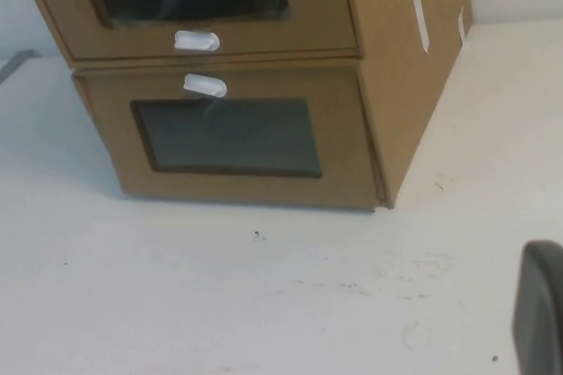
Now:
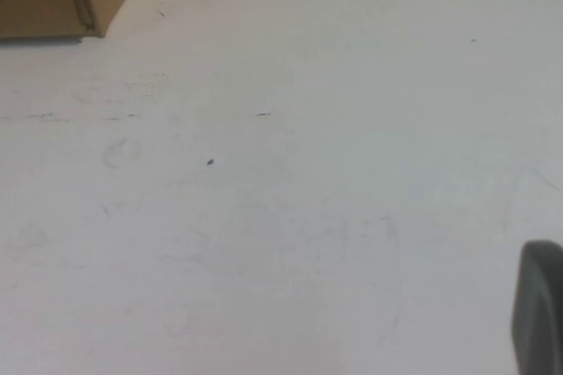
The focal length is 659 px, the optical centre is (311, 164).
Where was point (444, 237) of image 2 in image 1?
out of view
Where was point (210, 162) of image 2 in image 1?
[494, 359]
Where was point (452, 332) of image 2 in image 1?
out of view
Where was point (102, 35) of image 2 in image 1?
[391, 206]
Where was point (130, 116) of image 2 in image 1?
[420, 297]
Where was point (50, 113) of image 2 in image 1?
[355, 284]
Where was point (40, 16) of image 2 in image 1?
[346, 192]
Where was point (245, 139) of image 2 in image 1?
hidden
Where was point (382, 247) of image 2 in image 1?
out of view
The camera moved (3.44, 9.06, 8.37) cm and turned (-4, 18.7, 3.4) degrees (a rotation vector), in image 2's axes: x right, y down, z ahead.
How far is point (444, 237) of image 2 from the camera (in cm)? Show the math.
In image 1: out of view, so can't triangulate
Estimated depth ≈ 30.1 cm
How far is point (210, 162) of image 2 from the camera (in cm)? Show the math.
In image 1: (494, 359)
Lens distortion: small
With the camera's turn undone = (494, 359) rotated by (4, -18.7, -3.4) degrees = (282, 299)
Parallax in y = 299 − 162 = 137 px
Pixels from centre = 299 − 164 = 135 px
Depth = (focal length × move down − pixels from centre × move ahead) / parallax = (659 × 9.06 − 135 × 8.37) / 137 = (5970.54 − 1129.95) / 137 = 4840.59 / 137 = 35.3 cm
